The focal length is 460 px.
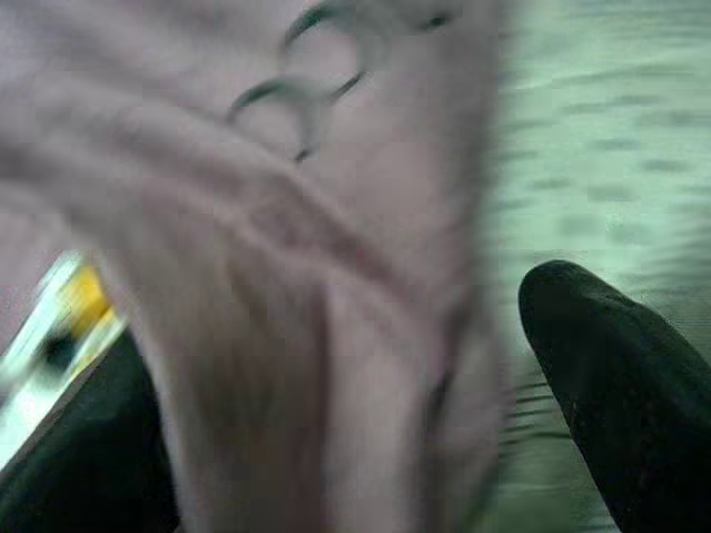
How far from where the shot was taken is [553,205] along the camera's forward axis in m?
0.143

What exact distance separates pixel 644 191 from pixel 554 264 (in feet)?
0.204

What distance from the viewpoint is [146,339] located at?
0.231 ft

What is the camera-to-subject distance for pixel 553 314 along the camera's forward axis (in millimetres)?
88

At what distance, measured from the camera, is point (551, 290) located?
91 millimetres

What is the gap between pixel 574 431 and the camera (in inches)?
3.26

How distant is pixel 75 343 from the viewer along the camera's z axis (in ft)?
0.475

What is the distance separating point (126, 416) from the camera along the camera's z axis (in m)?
0.060

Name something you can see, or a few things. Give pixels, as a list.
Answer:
- purple cloth [289, 278]

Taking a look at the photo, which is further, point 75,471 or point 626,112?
point 626,112

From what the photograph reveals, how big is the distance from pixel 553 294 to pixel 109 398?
0.079 m

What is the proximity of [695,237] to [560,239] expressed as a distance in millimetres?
35

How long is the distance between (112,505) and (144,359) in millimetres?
19

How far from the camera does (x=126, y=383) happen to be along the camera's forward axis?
6.3cm

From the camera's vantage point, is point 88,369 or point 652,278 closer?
point 88,369

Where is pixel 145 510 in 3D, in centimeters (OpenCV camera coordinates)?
(-3.0, 3.5, 6.5)

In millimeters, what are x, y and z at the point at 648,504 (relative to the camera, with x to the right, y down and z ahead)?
(41, 33, 63)
